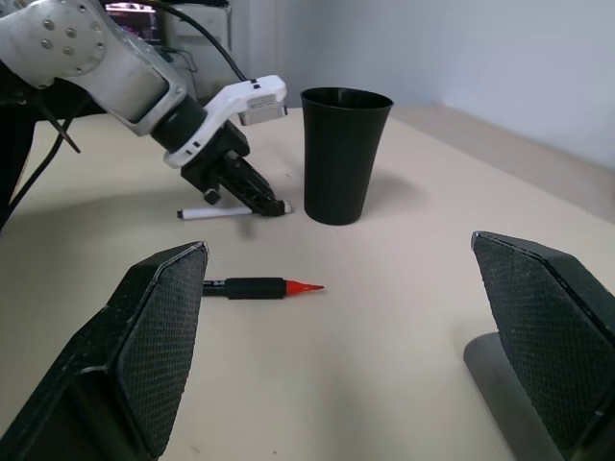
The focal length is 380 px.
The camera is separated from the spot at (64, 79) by 258 mm.
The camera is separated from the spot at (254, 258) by 325 mm.
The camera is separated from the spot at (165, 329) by 72 mm.
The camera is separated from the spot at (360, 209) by 378 mm.
